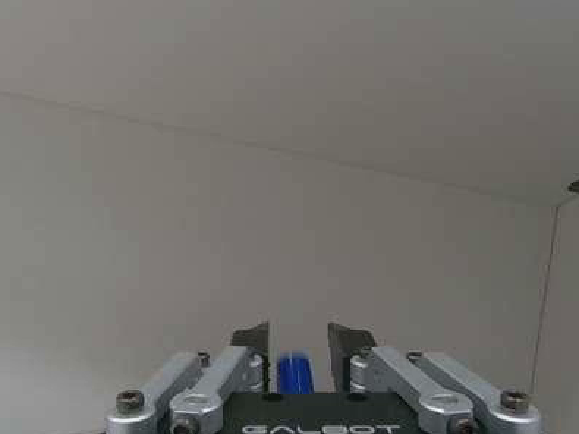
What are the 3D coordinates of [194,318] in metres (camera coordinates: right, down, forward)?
(-0.063, 0.068, 0.380)

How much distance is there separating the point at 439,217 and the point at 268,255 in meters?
0.114

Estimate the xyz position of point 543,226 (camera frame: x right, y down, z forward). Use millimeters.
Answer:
(162, 6, 370)

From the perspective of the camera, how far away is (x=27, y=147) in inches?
16.05

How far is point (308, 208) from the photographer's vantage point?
38.6 cm

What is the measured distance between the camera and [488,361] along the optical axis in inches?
14.07

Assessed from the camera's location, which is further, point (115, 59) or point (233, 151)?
point (233, 151)

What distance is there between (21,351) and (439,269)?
28.4cm

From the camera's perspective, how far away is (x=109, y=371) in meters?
0.376

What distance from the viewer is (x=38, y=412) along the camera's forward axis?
1.226ft

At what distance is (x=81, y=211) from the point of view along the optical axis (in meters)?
0.398

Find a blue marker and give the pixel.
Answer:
(295, 371)

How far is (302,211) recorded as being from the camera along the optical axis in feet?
1.266

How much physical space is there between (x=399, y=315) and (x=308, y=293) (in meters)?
0.060

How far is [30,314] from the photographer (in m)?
0.386

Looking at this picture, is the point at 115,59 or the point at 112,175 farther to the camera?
the point at 112,175

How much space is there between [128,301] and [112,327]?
2.0 centimetres
